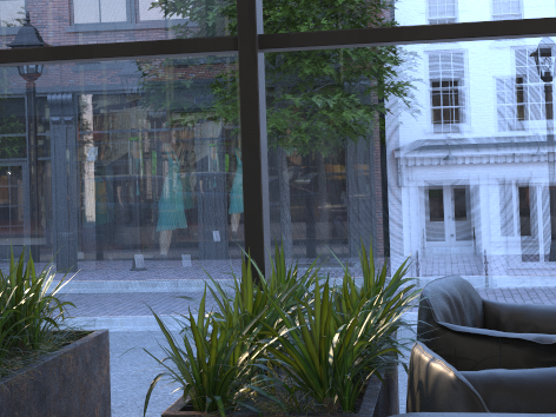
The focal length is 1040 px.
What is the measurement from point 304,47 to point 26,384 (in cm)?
217

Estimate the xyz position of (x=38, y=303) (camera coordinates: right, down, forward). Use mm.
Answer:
(-1123, 442, 4896)

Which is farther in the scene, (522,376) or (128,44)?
(128,44)

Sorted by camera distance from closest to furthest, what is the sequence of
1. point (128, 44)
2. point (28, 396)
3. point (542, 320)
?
point (28, 396) → point (542, 320) → point (128, 44)

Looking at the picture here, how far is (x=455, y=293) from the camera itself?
15.7ft

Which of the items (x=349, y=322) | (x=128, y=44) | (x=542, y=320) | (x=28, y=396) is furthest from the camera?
(x=128, y=44)

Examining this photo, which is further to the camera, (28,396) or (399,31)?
(399,31)

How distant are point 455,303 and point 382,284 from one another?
1.39 ft

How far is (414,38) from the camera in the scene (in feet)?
17.0

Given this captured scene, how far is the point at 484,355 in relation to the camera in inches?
169

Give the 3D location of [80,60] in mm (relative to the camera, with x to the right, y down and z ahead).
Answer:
(-1059, -793, 5528)

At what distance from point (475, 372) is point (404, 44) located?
2.06m

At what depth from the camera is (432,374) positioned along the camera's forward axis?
10.7 feet

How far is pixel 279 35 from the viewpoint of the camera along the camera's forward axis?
17.4ft

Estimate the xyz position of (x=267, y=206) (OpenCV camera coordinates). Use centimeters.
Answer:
(-5, -1, 545)

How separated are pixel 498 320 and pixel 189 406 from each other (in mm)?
1885

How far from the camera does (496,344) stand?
14.0ft

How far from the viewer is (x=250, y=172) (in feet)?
17.4

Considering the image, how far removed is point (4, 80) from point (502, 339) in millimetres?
18883

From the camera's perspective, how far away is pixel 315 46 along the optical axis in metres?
5.27

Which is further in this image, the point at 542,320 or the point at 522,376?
the point at 542,320

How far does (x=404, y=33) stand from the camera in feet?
17.1

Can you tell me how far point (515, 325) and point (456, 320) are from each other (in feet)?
1.41
